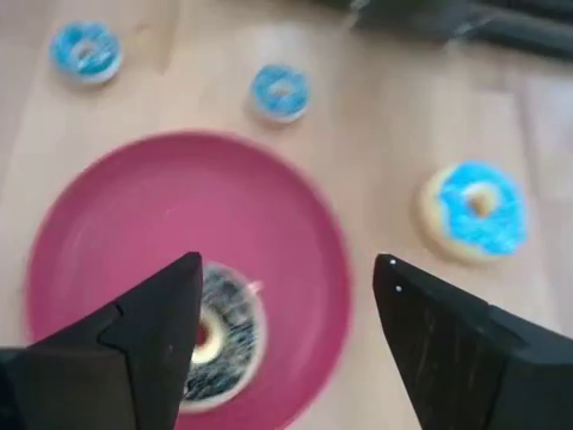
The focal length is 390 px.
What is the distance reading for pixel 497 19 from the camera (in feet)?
1.357

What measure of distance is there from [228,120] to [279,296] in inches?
5.80

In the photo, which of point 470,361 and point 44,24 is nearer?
point 470,361

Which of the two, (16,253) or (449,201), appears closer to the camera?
(16,253)

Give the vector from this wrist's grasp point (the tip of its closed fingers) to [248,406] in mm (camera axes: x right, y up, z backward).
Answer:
(-24, -98, -120)

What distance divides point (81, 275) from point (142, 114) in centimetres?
13.2

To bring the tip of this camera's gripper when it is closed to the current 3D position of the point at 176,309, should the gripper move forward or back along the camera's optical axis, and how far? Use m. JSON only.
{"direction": "back", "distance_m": 0.023}

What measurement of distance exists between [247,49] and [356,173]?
14.8cm

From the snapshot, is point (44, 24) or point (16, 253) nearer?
point (16, 253)

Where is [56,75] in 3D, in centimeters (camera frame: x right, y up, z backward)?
(-17.9, 10.8, -28.2)

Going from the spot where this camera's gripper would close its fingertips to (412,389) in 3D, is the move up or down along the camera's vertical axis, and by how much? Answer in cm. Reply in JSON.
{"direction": "down", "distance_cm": 2.2}

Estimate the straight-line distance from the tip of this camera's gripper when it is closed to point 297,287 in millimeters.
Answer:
163

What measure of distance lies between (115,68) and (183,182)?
0.108 metres

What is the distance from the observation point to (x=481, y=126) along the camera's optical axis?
1.247 feet

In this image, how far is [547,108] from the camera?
1.350 ft

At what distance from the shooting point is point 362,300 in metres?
0.289

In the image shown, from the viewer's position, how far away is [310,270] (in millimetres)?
274

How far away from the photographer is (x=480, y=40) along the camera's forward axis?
1.384 ft

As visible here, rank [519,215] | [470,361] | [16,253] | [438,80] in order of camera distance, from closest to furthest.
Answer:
[470,361], [16,253], [519,215], [438,80]

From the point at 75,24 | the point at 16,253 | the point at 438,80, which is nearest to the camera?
the point at 16,253

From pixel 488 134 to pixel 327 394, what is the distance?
0.926ft

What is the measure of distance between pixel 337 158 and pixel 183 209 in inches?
5.40

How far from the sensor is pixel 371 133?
1.132ft

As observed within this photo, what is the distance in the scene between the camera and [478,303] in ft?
0.263

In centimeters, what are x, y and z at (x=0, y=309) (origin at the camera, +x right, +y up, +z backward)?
(-17.7, -5.9, -22.1)

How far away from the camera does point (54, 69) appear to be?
28.3cm

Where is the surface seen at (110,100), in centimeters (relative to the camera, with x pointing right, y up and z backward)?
(-13.7, 8.9, -28.7)
